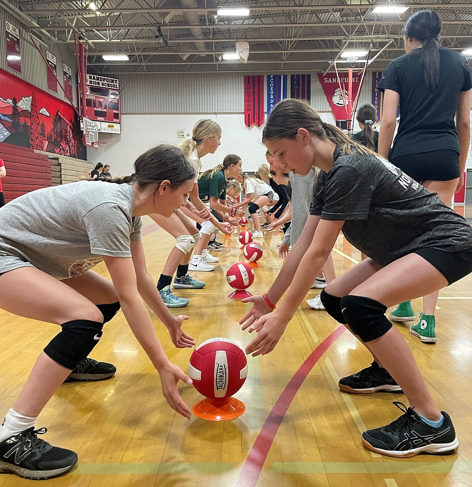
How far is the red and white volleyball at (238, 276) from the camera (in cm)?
444.9
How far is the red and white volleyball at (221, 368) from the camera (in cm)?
207.2
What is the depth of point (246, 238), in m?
7.215
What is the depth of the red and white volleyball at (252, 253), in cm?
595.7
